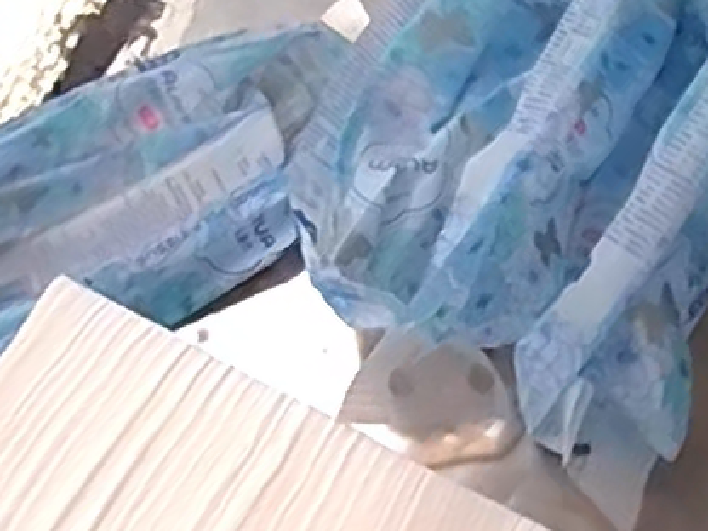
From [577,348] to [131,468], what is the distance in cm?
25.2

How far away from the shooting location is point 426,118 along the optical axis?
68.9cm

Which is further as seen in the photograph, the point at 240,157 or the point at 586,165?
the point at 240,157

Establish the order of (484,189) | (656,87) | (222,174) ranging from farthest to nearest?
1. (222,174)
2. (656,87)
3. (484,189)

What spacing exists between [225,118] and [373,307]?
8.67 inches

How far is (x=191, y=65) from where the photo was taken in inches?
27.83

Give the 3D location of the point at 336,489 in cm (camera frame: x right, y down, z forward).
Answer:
(-0.8, 12.0, 56.0)

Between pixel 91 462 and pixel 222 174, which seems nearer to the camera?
pixel 91 462

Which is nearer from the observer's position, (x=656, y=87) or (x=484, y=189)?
(x=484, y=189)

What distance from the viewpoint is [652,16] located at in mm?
626

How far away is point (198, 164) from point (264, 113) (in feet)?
0.191

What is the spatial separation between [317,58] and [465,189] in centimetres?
22.5

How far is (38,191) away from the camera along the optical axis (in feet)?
2.380

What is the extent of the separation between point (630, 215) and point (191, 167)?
0.329 meters

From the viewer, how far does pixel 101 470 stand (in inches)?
23.01

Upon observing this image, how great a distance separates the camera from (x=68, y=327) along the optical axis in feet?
2.046

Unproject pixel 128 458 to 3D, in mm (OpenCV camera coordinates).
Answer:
(-121, 105, 585)

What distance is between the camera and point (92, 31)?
82.0 cm

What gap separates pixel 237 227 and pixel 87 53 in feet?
0.742

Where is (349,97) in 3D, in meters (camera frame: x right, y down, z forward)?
(-0.002, -0.109, 0.663)

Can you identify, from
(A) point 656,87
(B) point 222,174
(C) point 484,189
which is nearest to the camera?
(C) point 484,189

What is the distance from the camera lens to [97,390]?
0.604m

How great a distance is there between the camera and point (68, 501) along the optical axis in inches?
22.82
